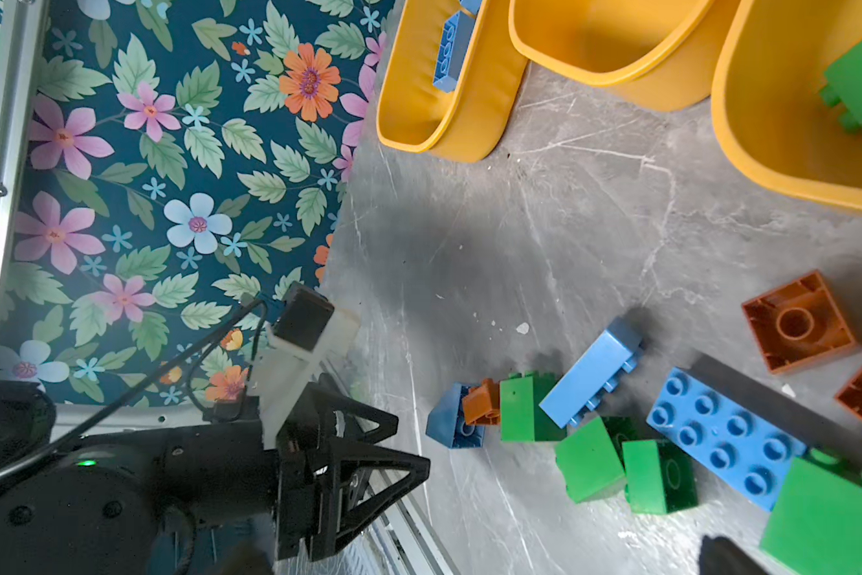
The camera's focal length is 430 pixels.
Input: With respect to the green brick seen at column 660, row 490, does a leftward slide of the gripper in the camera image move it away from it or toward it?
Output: away from it
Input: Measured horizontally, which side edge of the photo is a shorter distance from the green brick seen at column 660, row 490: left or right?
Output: right
